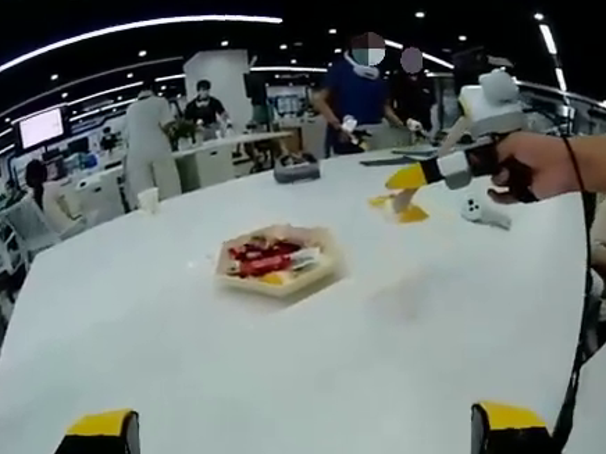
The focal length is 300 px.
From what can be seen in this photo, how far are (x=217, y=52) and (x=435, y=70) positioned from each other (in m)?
4.278

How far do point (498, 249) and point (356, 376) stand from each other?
1.421 feet

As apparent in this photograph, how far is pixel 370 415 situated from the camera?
227mm

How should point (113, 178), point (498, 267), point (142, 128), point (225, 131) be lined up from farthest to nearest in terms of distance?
1. point (225, 131)
2. point (113, 178)
3. point (142, 128)
4. point (498, 267)

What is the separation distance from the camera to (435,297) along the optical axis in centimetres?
38.4

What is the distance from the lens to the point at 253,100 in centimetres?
377.4

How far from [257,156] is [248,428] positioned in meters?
4.010

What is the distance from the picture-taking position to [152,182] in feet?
6.956

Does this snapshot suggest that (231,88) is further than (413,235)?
Yes

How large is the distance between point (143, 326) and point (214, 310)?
0.113m

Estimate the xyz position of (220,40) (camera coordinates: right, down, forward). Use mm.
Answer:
(-1559, -3720, 4782)

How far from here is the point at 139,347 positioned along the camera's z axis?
326 millimetres

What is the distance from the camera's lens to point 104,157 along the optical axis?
4562mm

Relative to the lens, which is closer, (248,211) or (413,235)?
(413,235)

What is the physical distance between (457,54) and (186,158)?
2.630 meters

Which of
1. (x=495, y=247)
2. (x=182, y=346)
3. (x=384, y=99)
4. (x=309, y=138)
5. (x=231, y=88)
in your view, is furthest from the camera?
(x=231, y=88)

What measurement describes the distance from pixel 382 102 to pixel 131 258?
1.670 metres

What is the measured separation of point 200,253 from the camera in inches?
22.50

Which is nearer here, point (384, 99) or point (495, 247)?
point (495, 247)

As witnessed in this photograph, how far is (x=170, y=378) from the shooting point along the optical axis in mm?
279

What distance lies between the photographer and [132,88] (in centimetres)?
483.9

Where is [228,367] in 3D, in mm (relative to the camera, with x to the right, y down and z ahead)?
(-84, 155, 295)

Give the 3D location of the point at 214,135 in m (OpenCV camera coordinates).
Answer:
(-1.156, -1.253, 3.691)
